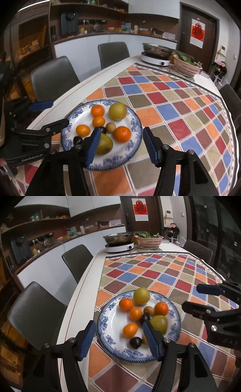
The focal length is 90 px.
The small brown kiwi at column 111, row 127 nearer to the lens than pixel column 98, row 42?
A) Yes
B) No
A
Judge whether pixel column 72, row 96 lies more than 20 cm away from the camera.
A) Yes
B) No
A
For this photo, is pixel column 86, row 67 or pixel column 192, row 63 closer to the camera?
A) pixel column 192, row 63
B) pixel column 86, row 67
A
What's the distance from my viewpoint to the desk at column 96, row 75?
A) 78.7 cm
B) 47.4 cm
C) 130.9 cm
B
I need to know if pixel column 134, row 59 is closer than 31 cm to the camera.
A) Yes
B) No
B
